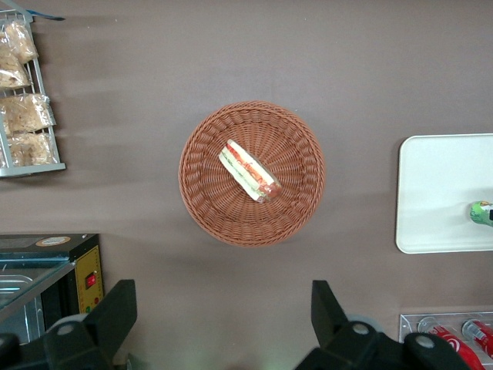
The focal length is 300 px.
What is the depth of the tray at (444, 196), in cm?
65.1
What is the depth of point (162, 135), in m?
0.609
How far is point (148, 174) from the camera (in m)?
0.621
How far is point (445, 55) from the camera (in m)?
0.590
